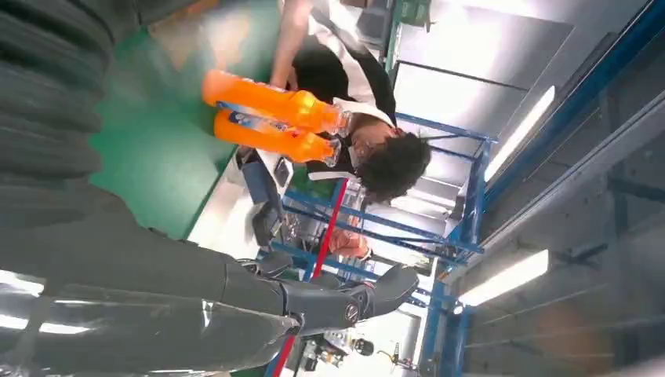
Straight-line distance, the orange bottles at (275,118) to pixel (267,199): 56.5cm.
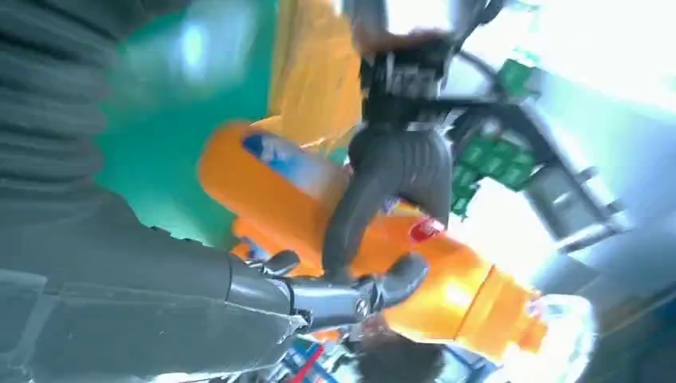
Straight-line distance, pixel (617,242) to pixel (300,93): 364.0cm.
